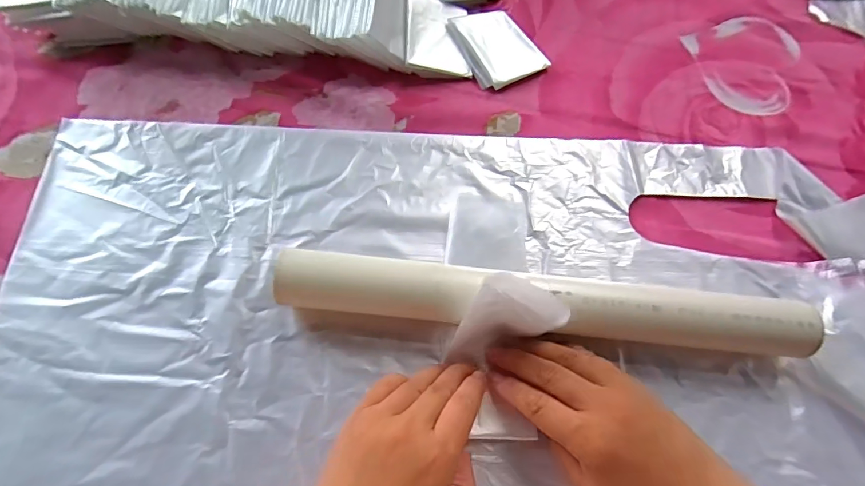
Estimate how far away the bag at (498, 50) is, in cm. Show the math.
Opposite edges: (472, 14), (512, 83)
Actual size ≈ 7.6 cm
Size in pixels = √((512 − 472)² + (83 − 14)²) = 80 px
Focal length ≈ 440 px
Depth = focal length × actual size ÷ size in pixels = 440 × 7.6 ÷ 80 = 41.8 cm
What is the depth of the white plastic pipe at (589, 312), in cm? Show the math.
Opposite edges: (272, 276), (825, 332)
Actual size ≈ 37.5 cm
Size in pixels = √((825 − 272)² + (332 − 276)²) = 556 px
Depth = focal length × actual size ÷ size in pixels = 440 × 37.5 ÷ 556 = 29.7 cm
